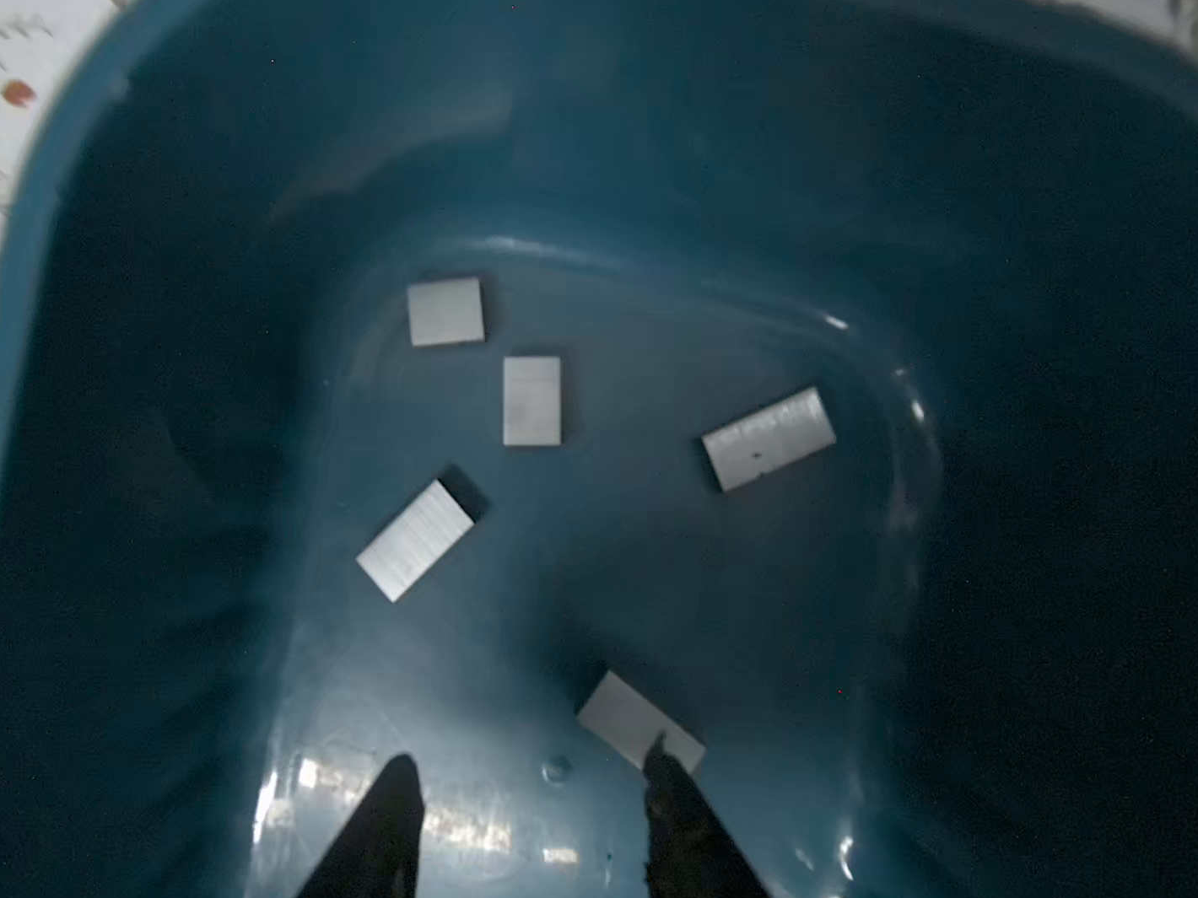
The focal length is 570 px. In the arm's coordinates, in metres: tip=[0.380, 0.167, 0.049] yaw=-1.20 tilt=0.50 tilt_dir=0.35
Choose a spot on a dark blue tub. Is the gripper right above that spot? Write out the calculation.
Dark blue tub: at (45, 233)
Where the gripper would land: (529, 711)
Offset right in the image ≈ -0.055 m
Offset up in the image ≈ 0.075 m
Image right, in the arm's axes = (cos(yaw), sin(yaw)) = (cos(-1.20), sin(-1.20)) = (0.362, -0.932)
Image up, in the arm's axes = (-sin(yaw), cos(yaw)) = (0.932, 0.362)
Move = offset right · image right + offset up · image up = -0.055 · (0.362, -0.932) + 0.075 · (0.932, 0.362) = (0.050, 0.078) m
New position = tip + move = (0.380, 0.167) + (0.050, 0.078) = (0.430, 0.245) m
Length of the move = √(0.050² + 0.078²) = 0.093 m
Lined up (within 0.02 m)? 0.093 ≥ 0.02, so no
